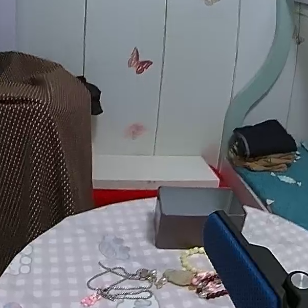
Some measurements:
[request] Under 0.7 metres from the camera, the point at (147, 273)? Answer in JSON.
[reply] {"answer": true}
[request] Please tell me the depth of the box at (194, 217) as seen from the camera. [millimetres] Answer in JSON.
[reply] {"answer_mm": 485}
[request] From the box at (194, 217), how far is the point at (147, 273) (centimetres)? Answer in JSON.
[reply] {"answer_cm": 11.3}
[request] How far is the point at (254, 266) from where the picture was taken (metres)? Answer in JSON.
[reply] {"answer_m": 0.085}
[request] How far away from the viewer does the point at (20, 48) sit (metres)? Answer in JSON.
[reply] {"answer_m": 1.399}
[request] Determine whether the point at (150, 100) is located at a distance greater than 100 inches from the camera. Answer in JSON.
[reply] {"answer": false}
